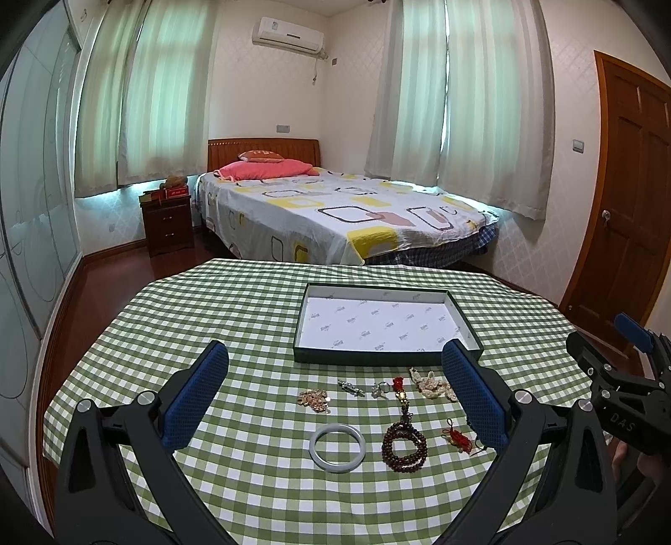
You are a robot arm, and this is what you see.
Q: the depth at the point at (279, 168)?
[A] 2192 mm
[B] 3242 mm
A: [A] 2192 mm
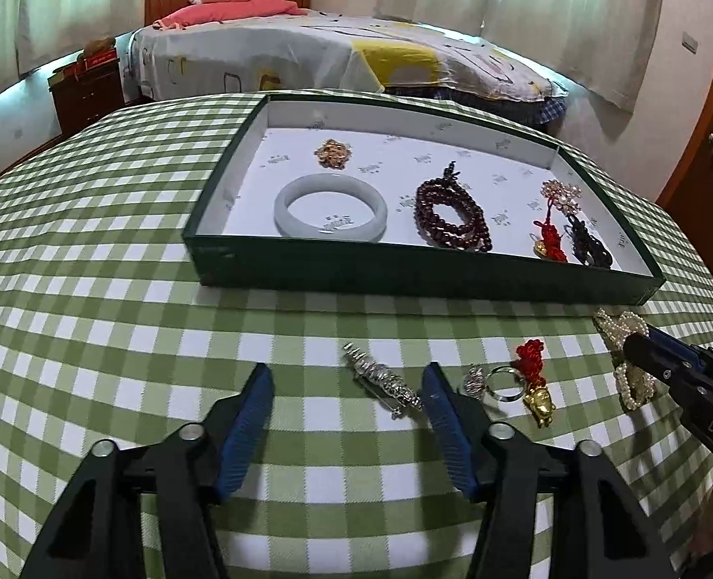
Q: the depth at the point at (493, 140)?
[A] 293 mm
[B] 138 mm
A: [A] 293 mm
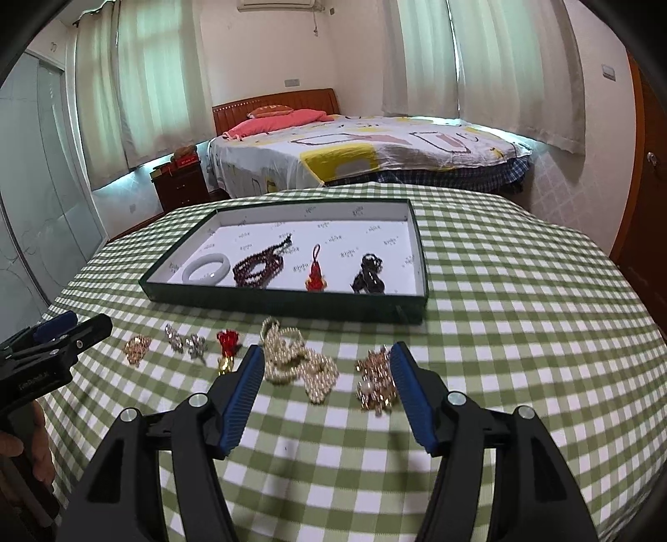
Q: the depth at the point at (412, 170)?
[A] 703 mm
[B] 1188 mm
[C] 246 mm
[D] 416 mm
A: [A] 703 mm
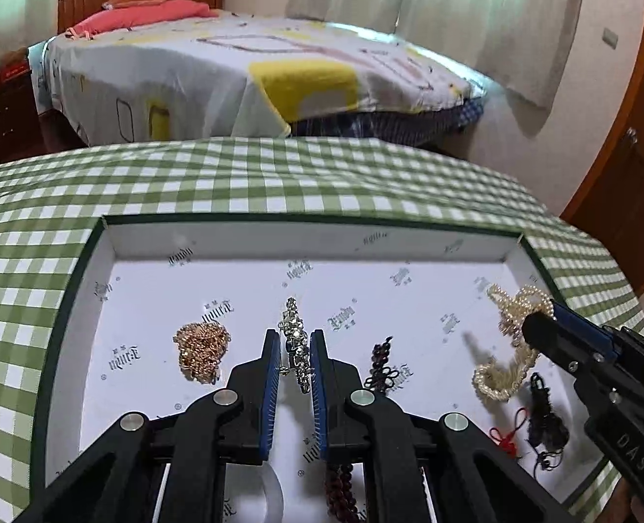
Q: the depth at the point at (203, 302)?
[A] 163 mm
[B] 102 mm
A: [A] 163 mm
